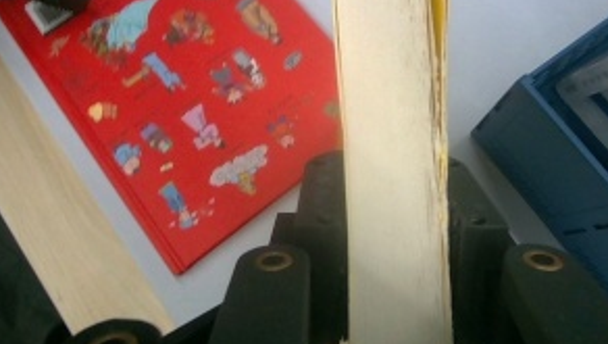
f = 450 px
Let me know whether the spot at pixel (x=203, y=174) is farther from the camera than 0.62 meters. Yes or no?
No.
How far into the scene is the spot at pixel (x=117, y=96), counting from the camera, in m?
0.317 meters.
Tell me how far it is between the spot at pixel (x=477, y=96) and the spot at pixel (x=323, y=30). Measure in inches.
4.6 inches.
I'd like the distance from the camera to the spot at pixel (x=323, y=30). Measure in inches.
12.3 inches.
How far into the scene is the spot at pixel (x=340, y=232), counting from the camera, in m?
0.079 meters.
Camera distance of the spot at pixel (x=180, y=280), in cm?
29.9 centimeters.
